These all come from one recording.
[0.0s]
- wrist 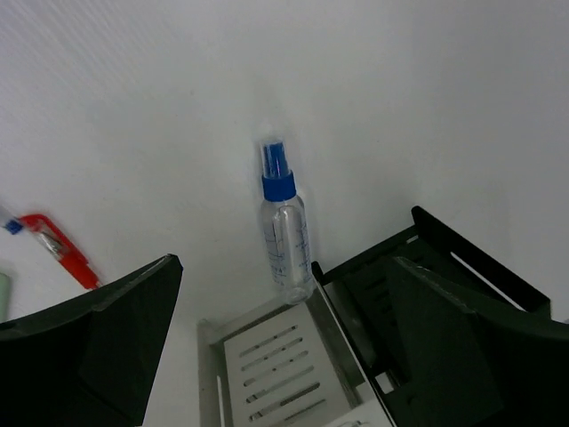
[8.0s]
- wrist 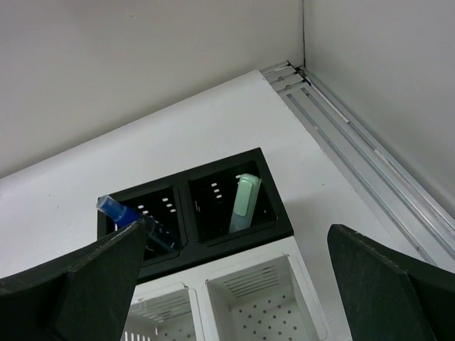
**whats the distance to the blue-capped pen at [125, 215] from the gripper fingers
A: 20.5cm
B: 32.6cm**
A

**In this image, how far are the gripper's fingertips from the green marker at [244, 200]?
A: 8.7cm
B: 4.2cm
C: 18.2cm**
C

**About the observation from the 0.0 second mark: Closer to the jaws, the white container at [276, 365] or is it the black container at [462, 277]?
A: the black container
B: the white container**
B

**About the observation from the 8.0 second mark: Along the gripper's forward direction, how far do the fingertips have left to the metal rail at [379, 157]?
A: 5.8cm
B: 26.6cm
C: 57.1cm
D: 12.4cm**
B

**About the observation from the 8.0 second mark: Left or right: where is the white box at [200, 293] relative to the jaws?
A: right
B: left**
B

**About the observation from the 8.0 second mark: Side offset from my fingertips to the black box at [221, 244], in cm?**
Left: 1.2cm

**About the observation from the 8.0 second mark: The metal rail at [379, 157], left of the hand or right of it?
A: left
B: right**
B

